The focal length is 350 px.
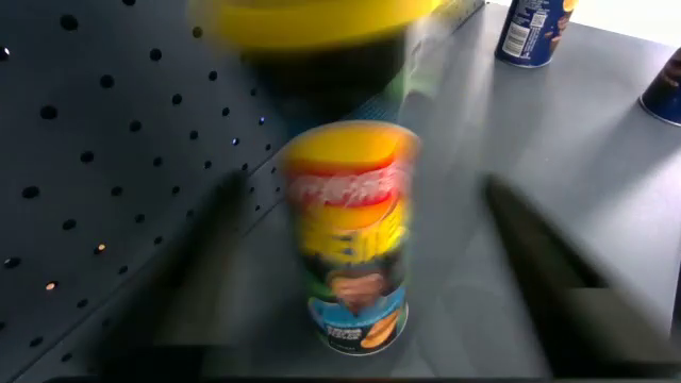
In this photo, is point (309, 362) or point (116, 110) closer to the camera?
point (116, 110)

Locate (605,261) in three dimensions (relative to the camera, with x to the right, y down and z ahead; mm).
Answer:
(196, 45, 255)

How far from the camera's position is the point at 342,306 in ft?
0.558

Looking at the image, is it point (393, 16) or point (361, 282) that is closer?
point (393, 16)

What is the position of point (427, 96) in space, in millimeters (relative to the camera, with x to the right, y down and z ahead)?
(99, -119, 398)

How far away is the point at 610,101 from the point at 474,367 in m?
0.338

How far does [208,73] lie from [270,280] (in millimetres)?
152

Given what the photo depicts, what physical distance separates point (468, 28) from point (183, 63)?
1.429 feet

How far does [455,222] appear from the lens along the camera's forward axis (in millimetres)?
285

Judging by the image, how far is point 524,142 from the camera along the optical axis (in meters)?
0.341

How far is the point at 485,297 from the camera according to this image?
243mm

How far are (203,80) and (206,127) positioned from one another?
3.0cm

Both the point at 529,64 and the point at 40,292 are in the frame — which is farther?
the point at 529,64

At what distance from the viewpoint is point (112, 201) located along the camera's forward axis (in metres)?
0.197

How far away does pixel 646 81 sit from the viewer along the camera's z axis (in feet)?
1.289

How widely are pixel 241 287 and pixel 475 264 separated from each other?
17.7 centimetres

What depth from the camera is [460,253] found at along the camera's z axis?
0.873 feet

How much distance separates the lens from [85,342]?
21.6 centimetres

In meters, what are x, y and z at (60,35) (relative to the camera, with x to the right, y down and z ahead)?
(-0.126, -0.073, 0.152)

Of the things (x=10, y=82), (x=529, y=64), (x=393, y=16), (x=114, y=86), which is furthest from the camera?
(x=529, y=64)

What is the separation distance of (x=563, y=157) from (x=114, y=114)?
36.0 centimetres

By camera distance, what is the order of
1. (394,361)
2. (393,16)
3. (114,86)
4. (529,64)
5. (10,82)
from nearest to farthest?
1. (393,16)
2. (10,82)
3. (114,86)
4. (394,361)
5. (529,64)

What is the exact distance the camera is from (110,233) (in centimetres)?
20.3
